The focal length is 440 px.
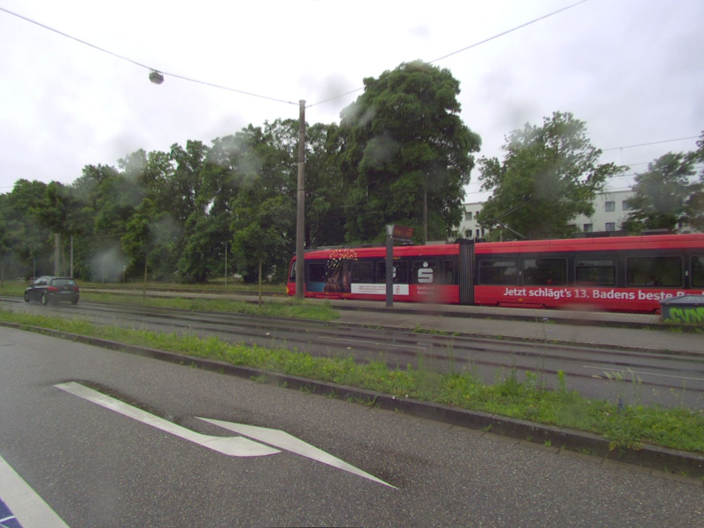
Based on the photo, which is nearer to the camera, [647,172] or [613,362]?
[613,362]

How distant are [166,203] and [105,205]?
11.0 meters

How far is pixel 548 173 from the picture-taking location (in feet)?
138

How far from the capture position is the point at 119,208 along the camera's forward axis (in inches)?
2243

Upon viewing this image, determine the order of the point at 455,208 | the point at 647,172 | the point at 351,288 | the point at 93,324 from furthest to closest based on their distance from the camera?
the point at 647,172 → the point at 455,208 → the point at 351,288 → the point at 93,324

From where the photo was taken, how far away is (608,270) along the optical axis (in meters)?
19.2

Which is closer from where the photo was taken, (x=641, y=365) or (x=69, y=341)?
(x=69, y=341)

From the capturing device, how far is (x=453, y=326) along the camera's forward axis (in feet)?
46.0

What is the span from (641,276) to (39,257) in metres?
86.1

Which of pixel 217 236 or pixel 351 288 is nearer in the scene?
pixel 351 288

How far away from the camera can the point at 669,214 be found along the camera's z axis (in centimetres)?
4859

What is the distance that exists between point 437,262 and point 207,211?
115 feet

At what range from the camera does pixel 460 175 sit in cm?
3931

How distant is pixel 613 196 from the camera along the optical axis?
211ft

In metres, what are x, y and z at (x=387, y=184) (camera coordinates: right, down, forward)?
(2.76, -6.08, 34.82)

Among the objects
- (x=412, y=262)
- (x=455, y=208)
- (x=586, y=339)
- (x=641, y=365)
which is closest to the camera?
(x=586, y=339)

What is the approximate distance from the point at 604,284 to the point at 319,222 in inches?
1118

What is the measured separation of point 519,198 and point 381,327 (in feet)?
114

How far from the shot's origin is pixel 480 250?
2222 centimetres

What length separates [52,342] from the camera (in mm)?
9208

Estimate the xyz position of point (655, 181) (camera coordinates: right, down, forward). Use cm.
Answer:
(3209, -849, 4920)

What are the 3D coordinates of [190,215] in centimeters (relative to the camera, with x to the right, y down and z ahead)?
(-2049, -599, 5422)

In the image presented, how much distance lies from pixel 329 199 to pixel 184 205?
19.8m
